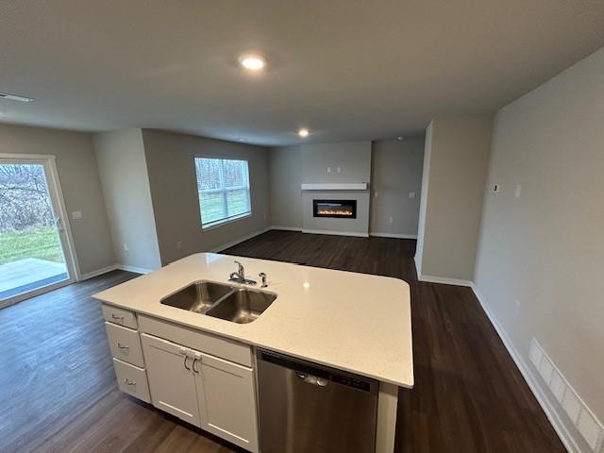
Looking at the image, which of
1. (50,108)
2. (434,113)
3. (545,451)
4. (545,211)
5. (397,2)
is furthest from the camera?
(434,113)

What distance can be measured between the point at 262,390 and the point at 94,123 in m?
3.78

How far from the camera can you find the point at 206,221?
505 centimetres

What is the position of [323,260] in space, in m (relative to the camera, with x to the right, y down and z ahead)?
(0.41, 0.64, 4.70)

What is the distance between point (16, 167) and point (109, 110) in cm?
201

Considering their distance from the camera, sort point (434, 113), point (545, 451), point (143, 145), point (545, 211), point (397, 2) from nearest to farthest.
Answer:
point (397, 2), point (545, 451), point (545, 211), point (434, 113), point (143, 145)

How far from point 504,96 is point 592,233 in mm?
1575

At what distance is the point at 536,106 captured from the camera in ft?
6.79

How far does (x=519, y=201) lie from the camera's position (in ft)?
7.41

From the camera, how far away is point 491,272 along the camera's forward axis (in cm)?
281

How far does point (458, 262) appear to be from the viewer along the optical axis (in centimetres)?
351

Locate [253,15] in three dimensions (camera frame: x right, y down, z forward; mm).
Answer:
(-211, -914, 1065)

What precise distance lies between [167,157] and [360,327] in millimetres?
4070

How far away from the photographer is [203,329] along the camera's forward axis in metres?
1.31

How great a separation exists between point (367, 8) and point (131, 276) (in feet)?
15.7

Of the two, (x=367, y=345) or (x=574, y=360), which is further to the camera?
(x=574, y=360)

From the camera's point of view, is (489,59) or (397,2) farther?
(489,59)

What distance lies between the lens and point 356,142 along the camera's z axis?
580 centimetres

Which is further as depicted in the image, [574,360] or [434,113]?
[434,113]

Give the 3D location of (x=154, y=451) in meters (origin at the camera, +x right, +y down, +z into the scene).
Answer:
(-0.91, 1.38, 1.51)

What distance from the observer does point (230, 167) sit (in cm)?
567

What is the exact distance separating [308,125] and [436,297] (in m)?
2.96

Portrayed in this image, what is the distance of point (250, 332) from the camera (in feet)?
4.13
